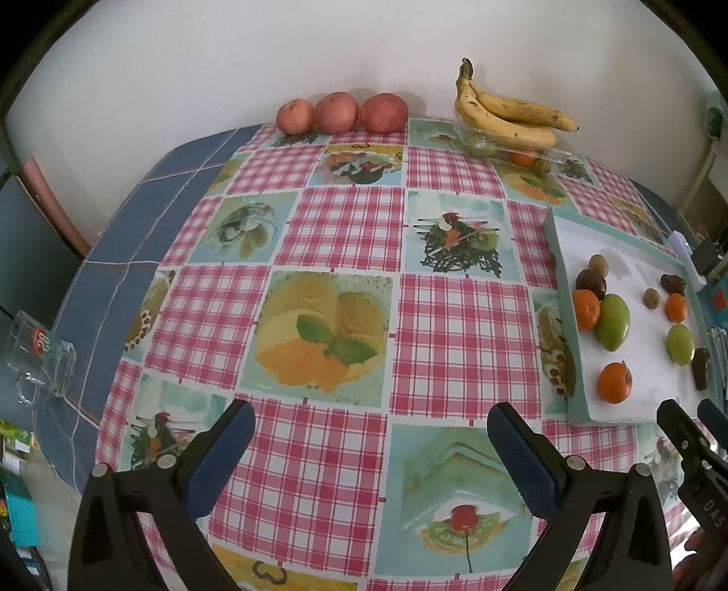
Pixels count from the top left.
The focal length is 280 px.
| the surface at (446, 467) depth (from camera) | 17 centimeters |
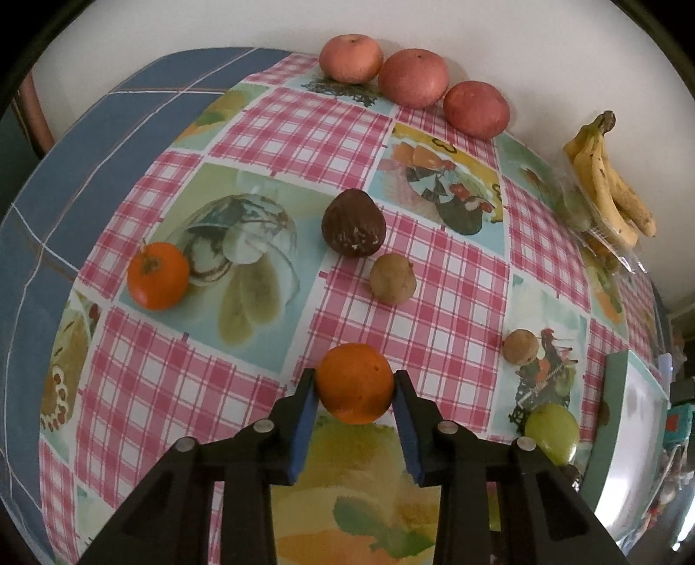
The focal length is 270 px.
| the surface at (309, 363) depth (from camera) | 13 centimeters |
